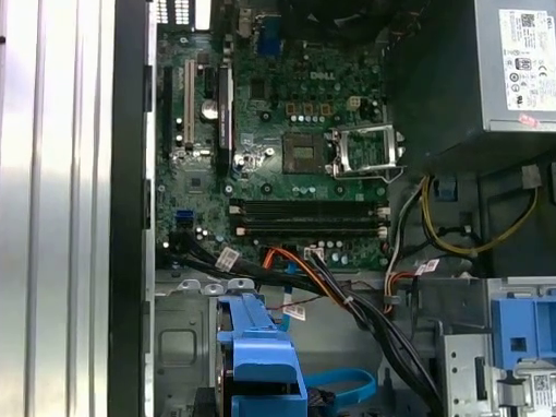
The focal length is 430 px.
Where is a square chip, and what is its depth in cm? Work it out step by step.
Pixel: (302, 149)
Edge pixels: (283, 153), (324, 153)
Size in pixels = 324 - 283 = 41 px
Physical size ≈ 4.2 cm
Depth = focal length * physical size / size in pixels = 430 * 4.2 / 41 = 44.0 cm
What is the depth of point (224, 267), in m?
0.360
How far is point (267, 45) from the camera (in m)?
0.440
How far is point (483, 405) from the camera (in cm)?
28.5
